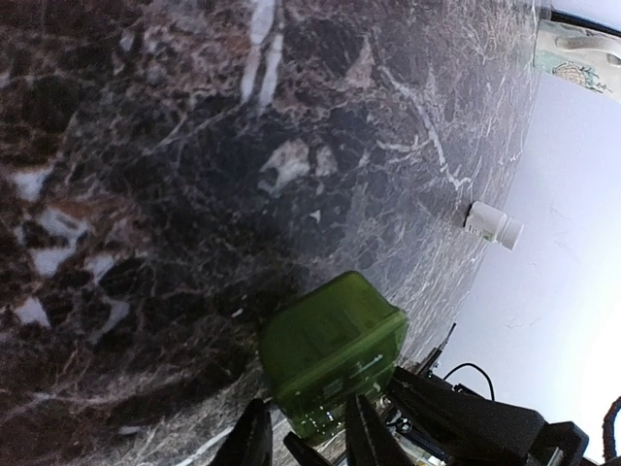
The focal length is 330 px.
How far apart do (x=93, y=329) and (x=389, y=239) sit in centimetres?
12.4

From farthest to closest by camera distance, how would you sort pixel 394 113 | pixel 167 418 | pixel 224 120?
1. pixel 394 113
2. pixel 167 418
3. pixel 224 120

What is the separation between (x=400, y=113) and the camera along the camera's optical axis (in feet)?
0.359

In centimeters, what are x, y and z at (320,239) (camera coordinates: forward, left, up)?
(10.4, -0.6, -0.2)

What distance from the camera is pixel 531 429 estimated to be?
0.286 feet

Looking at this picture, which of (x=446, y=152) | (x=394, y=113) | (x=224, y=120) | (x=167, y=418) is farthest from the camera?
(x=446, y=152)

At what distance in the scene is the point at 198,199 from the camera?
6.4 centimetres

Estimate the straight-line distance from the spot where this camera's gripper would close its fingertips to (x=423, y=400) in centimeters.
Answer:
4.9

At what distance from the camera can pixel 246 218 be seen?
0.076m

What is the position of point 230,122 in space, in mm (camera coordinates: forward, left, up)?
(62, 14, 22)

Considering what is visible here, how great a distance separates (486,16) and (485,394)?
806 mm

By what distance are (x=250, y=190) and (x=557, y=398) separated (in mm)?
857

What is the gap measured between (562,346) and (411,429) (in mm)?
404

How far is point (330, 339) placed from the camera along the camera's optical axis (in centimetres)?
8.0

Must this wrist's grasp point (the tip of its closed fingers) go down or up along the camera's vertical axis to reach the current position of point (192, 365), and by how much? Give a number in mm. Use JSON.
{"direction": "up", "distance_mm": 19}

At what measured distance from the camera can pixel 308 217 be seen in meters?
0.094

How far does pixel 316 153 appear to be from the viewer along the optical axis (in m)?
0.085

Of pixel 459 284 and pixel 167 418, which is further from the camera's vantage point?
pixel 459 284

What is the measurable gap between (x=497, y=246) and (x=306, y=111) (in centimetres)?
67.8

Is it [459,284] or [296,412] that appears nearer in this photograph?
[296,412]

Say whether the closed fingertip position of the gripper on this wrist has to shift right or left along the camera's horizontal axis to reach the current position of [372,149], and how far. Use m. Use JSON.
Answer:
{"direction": "right", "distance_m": 0.020}

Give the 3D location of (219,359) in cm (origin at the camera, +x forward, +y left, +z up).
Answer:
(8.9, 2.4, -3.6)

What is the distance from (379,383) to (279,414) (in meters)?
0.058

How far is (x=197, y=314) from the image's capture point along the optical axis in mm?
76

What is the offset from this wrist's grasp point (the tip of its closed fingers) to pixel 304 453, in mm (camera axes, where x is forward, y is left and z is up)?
(15, 2, -29)

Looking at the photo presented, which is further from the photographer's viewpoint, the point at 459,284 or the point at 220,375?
the point at 459,284

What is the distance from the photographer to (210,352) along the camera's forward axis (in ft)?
0.279
